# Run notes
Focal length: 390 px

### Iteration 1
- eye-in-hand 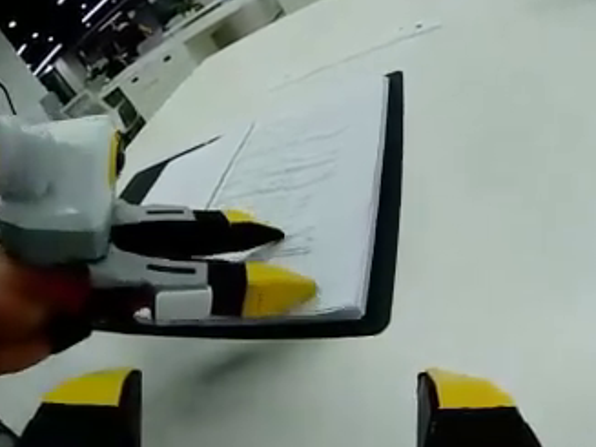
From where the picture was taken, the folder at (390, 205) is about 27.3 centimetres away.
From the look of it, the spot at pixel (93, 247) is 17.8 centimetres from the camera.
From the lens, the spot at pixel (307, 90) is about 51.3 centimetres away.
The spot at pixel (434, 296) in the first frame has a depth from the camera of 20.4 centimetres.
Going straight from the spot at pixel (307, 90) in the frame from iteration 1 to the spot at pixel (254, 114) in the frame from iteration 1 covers 8.8 centimetres.

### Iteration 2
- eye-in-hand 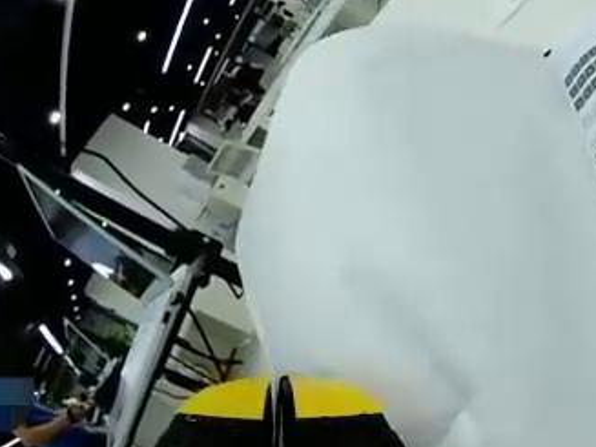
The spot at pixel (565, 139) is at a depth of 17.5 centimetres.
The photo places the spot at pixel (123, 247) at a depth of 41.2 centimetres.
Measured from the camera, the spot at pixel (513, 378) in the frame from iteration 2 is 14.3 centimetres away.

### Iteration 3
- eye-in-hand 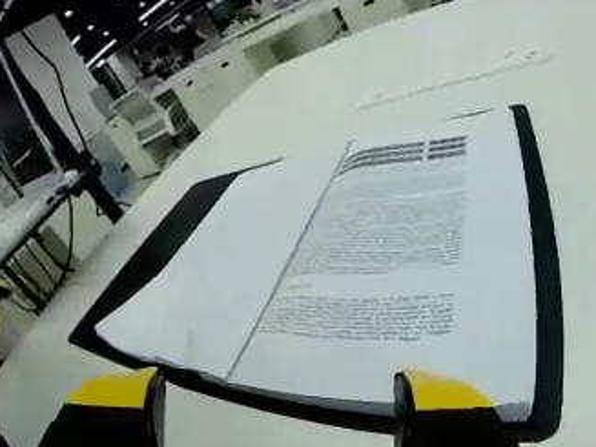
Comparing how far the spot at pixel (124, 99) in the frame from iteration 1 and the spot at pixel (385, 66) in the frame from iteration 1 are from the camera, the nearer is the spot at pixel (385, 66) in the frame from iteration 1.
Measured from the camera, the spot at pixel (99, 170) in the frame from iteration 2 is 417.1 centimetres away.
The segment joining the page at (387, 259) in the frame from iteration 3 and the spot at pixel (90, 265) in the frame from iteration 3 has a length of 51.1 centimetres.
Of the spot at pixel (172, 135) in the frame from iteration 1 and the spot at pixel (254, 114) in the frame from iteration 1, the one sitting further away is the spot at pixel (172, 135) in the frame from iteration 1.
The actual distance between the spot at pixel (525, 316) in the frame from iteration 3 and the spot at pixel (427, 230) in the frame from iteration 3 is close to 10.4 centimetres.
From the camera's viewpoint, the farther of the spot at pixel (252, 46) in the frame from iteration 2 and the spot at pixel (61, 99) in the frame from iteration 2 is the spot at pixel (252, 46) in the frame from iteration 2.
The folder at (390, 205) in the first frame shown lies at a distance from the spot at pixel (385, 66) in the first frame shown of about 25.3 centimetres.
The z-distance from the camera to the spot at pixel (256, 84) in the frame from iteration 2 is 475.6 centimetres.
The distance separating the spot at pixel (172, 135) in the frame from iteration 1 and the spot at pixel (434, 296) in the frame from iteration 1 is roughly 62.6 centimetres.
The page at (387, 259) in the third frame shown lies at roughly 26.1 centimetres from the camera.
